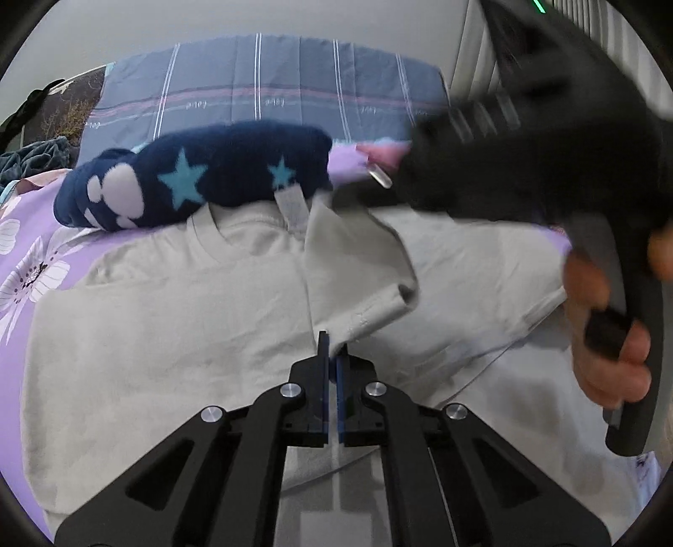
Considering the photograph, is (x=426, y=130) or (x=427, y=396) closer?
(x=426, y=130)

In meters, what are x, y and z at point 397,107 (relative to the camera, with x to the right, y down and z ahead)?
(0.262, -0.678, 0.886)

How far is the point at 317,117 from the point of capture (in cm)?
75.7

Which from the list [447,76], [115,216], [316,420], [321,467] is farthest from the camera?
[447,76]

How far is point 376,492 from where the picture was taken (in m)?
0.09

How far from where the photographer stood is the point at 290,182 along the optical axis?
0.21 meters

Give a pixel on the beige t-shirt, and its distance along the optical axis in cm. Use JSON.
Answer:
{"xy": [168, 319], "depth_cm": 14.1}

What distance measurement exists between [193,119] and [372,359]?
791 mm

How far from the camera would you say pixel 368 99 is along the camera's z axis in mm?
839

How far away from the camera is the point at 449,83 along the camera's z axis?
115.6cm

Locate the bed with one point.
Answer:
(30, 235)

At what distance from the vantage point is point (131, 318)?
135mm

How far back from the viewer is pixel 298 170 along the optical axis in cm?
20.8

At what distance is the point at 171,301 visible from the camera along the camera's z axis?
0.15m

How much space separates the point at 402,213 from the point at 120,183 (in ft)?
1.00

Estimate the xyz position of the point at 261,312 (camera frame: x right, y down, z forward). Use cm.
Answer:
(-4.6, 2.5, 15.9)

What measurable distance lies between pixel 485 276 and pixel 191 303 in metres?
0.25

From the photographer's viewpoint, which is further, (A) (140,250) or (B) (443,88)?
(B) (443,88)

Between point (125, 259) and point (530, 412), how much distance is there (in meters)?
0.33
